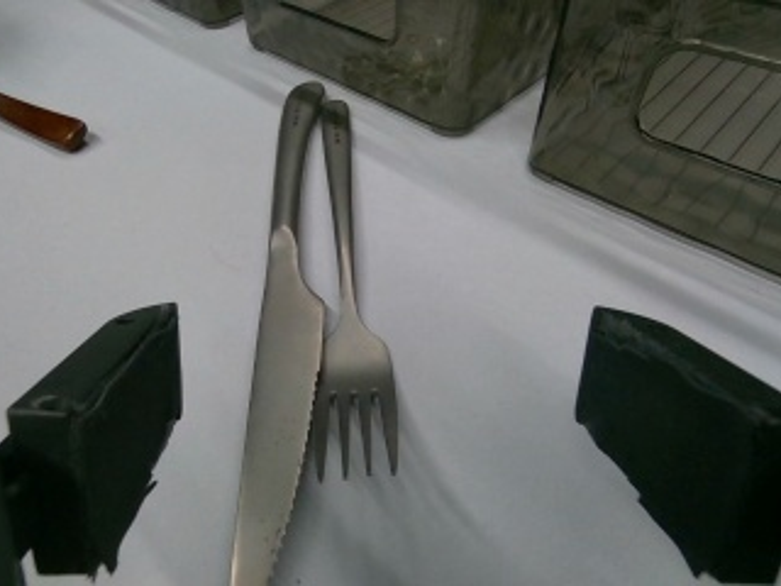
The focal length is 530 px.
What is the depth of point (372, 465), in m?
0.138
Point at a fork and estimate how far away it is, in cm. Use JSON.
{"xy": [357, 379], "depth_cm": 15.2}
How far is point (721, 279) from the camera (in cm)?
16.6
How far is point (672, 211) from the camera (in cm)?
17.7
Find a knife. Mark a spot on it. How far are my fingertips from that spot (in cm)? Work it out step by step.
Where the fingertips would meet: pixel (368, 324), depth ≈ 11.2 cm
Knife: pixel (289, 347), depth ≈ 15.8 cm
Forward = object depth − fingertip depth = 15.8 − 11.2 = 4.6 cm
Right of the fingertips ≈ -2.0 cm
Down from the fingertips ≈ 1.0 cm
Distance = √(forward² + right² + down²) = √(4.6² + (-2.0)² + 1.0²) = 5.1 cm
